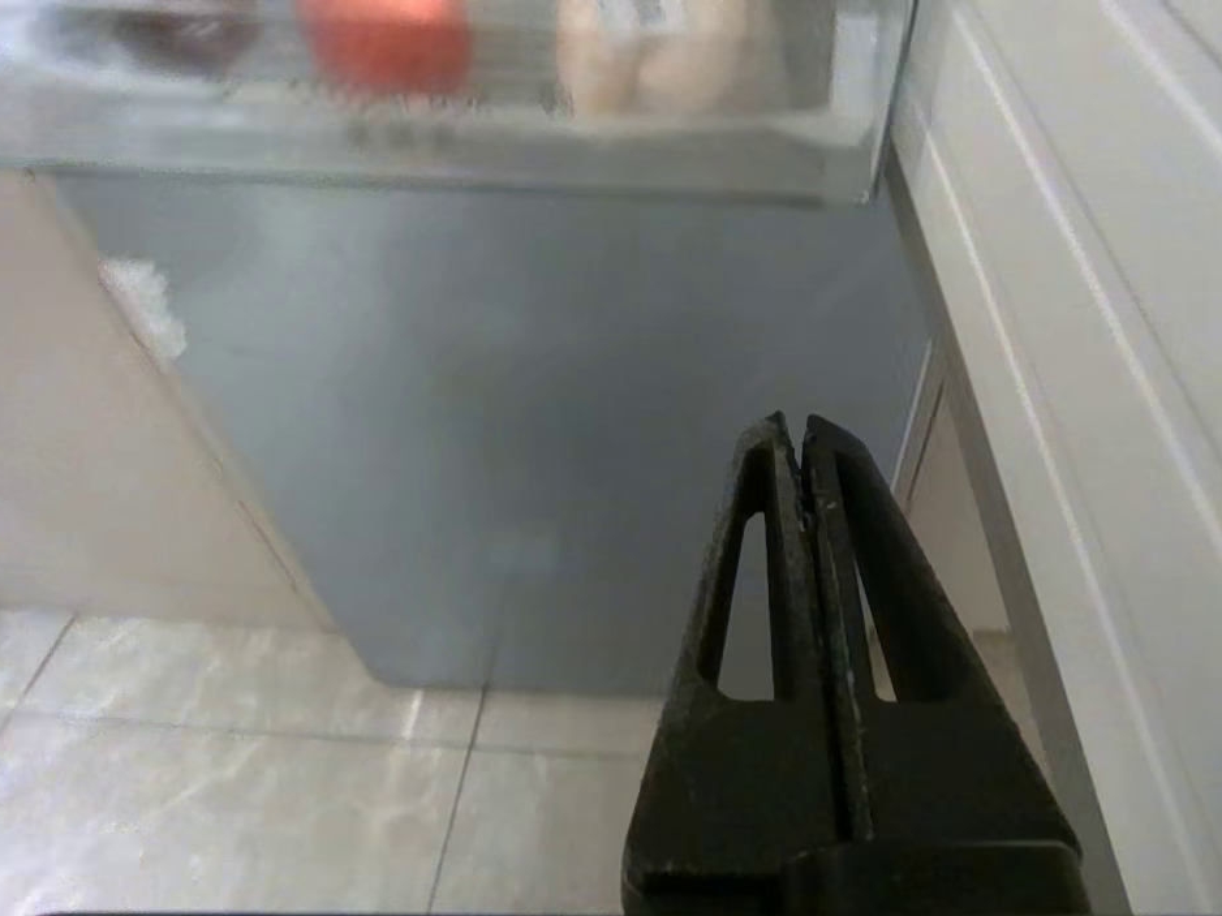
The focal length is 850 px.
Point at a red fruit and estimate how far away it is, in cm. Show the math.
Position in the image: (390, 43)
Opposite edges: (313, 46), (470, 46)
Size in pixels = 470 - 313 = 157 px
Physical size ≈ 7.2 cm
Distance from the camera = focal length * physical size / size in pixels = 850 * 7.2 / 157 = 39.0 cm
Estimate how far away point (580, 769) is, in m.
1.058
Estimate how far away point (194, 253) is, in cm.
61.4
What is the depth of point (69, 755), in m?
1.050
